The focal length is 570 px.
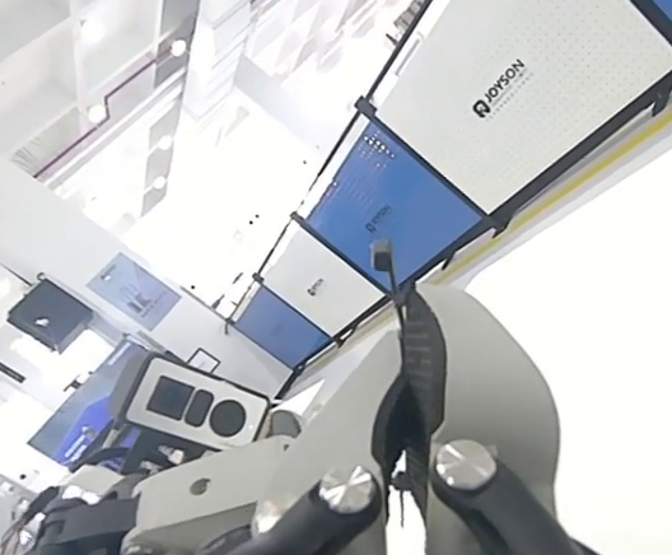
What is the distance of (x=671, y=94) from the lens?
2230mm

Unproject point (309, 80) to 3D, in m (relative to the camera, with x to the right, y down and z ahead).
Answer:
(-0.165, -1.800, 5.598)

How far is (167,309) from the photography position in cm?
453.0

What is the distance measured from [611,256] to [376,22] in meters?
5.724

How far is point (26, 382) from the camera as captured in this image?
4.569 meters

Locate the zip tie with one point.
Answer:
[385, 256]

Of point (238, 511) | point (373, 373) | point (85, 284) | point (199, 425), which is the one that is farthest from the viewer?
point (85, 284)

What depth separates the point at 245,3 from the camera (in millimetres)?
5482

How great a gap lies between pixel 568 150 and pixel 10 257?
351.8cm

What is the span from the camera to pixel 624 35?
218.0 cm

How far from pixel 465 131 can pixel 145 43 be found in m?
3.340

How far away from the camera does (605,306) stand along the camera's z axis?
0.385 meters

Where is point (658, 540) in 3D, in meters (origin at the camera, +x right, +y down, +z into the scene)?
(0.138, 0.113, 0.211)

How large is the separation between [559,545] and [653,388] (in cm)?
25.8

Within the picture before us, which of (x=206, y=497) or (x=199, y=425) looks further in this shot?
(x=199, y=425)

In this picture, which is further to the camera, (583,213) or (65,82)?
(65,82)

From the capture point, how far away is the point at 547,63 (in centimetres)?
245.2

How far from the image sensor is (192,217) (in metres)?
5.479
